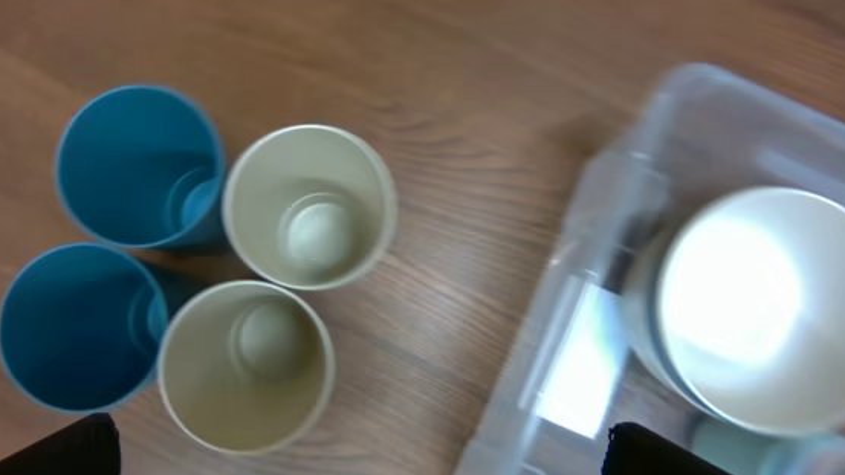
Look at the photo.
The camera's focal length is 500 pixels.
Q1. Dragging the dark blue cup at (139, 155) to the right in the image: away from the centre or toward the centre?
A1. Toward the centre

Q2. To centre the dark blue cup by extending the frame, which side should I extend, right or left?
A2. Left

